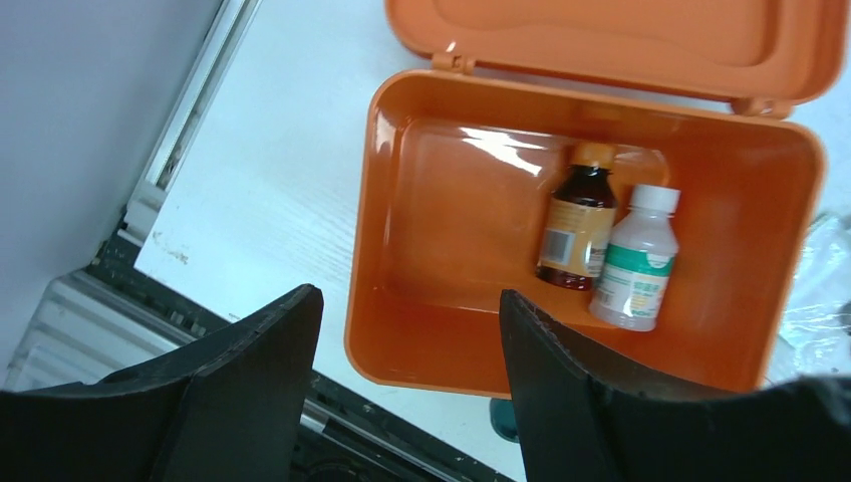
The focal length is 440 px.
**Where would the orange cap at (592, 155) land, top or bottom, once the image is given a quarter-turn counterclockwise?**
top

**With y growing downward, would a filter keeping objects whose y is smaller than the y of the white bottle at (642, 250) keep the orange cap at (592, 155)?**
yes

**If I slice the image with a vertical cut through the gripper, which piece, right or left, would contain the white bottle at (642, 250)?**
right

